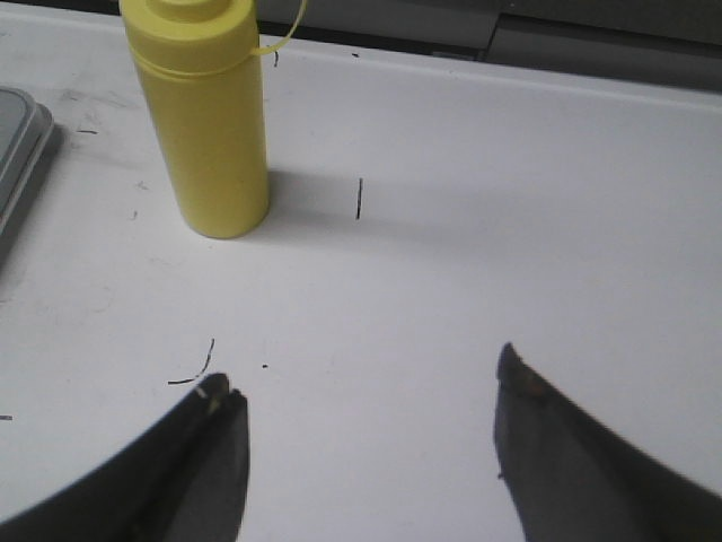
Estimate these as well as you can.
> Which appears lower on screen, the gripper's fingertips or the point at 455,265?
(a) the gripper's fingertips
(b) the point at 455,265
a
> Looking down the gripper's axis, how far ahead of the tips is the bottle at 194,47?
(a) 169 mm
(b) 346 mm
a
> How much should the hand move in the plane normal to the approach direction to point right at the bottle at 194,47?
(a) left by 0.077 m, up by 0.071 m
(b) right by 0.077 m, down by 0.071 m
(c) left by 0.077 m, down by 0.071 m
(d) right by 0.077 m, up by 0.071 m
a
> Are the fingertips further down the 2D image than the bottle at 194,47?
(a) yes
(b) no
a
